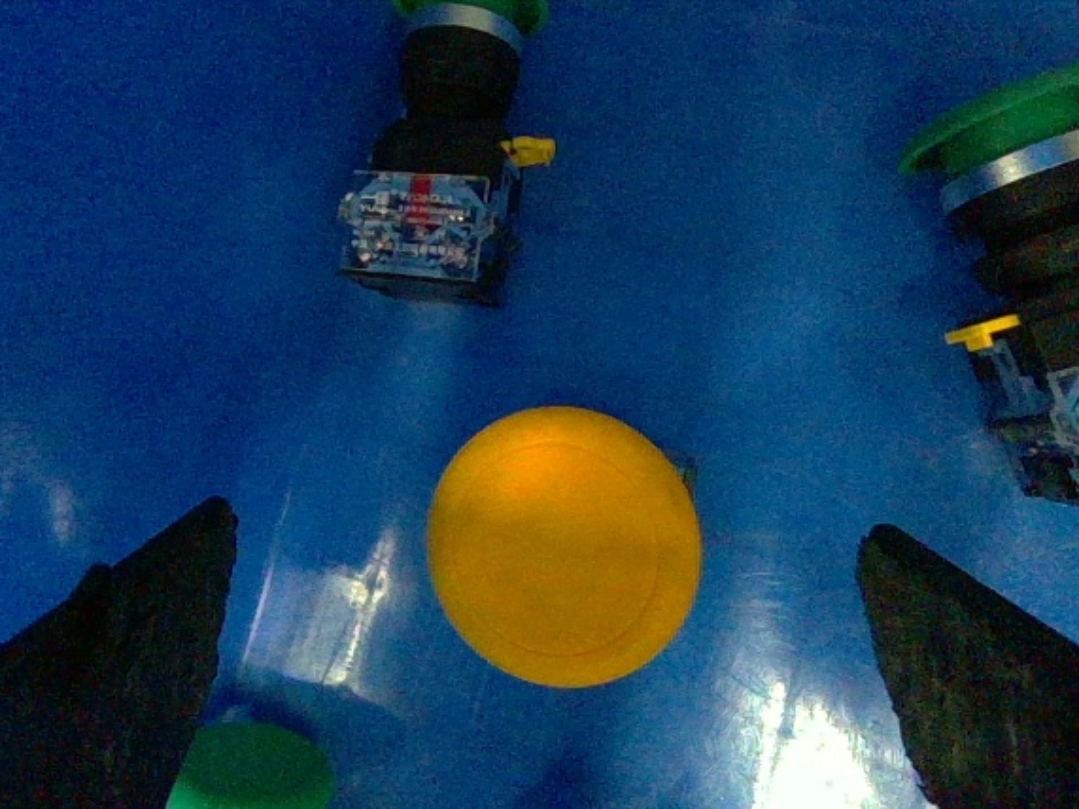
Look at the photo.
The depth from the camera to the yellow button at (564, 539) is 0.112 meters.
